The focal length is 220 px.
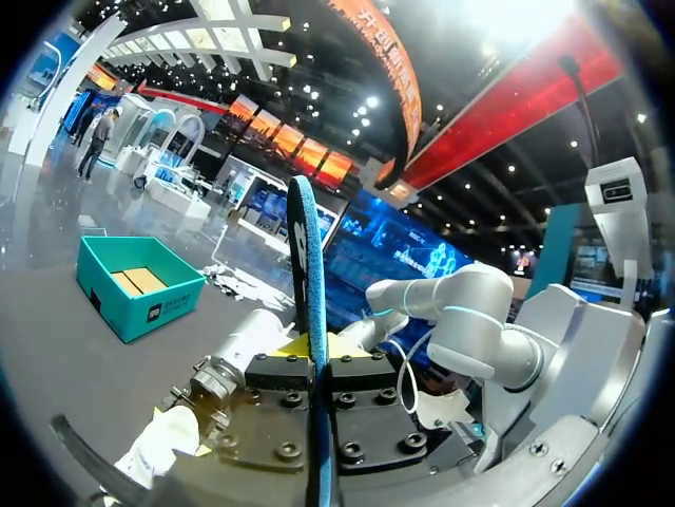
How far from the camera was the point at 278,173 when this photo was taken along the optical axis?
6.378 meters

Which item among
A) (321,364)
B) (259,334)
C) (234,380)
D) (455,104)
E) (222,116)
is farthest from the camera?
(222,116)

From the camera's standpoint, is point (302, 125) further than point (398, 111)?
Yes

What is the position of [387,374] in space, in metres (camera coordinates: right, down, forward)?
(0.022, 0.047, 0.075)

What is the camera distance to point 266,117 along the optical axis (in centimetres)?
614.8

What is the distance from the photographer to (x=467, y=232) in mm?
6791

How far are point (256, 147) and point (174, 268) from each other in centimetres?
669.4

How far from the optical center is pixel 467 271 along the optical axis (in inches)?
12.47

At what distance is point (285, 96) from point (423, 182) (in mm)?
4837

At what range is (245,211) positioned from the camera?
619.6 centimetres

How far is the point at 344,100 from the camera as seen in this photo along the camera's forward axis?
475.1 cm

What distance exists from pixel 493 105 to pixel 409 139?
2282 millimetres

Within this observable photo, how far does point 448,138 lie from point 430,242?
136.20 inches

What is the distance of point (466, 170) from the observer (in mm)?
5015

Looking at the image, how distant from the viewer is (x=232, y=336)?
16.70 inches

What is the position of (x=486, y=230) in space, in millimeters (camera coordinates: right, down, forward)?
(5417, -757, 6323)

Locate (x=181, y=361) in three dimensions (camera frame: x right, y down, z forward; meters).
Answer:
(-0.388, 0.286, 0.440)

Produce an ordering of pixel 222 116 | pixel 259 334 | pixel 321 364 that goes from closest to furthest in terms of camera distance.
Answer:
pixel 321 364, pixel 259 334, pixel 222 116

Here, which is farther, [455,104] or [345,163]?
[345,163]

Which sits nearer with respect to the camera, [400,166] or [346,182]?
[400,166]

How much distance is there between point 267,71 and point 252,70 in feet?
2.663

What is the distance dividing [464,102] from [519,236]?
4.718 metres

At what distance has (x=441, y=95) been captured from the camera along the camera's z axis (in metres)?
3.563
